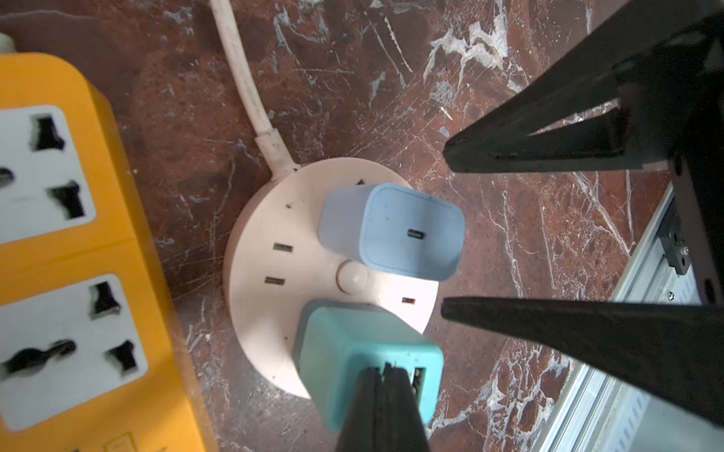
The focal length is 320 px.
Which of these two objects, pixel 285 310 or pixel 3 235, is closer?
pixel 3 235

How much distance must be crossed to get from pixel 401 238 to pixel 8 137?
0.116m

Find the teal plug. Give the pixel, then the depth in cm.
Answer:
[349,350], 9.8 cm

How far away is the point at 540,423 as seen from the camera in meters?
0.260

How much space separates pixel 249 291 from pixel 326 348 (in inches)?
1.60

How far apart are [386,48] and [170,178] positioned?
12.8 cm

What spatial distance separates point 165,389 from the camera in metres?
0.118

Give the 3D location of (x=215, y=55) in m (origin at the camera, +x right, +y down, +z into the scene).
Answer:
(-0.064, -0.071, 0.143)

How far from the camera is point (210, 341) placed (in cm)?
15.1

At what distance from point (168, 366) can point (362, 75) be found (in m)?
0.150

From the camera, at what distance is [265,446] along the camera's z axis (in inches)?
6.50

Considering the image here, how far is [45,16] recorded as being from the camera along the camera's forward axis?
119mm

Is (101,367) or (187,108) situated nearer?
(101,367)

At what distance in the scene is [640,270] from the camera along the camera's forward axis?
0.323 m

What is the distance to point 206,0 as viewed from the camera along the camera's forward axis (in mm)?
139

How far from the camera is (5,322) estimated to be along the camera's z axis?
0.099m

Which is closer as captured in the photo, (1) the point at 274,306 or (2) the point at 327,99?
(1) the point at 274,306

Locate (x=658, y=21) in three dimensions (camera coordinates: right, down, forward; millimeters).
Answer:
(73, -47, 71)

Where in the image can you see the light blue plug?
(392, 231)
